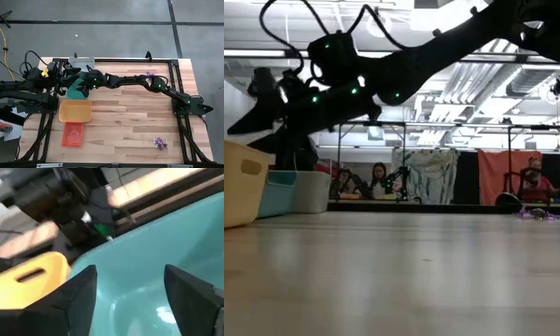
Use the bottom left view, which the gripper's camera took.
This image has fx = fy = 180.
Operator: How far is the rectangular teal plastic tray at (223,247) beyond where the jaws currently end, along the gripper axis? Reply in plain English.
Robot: Moving straight along its axis, the tool tip reaches the level of the rectangular teal plastic tray at (223,247) after 3.6 inches.
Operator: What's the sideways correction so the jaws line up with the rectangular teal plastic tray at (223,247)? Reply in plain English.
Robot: Compared with the fingertips, the rectangular teal plastic tray at (223,247) sits off to the side by 4.4 inches to the right.
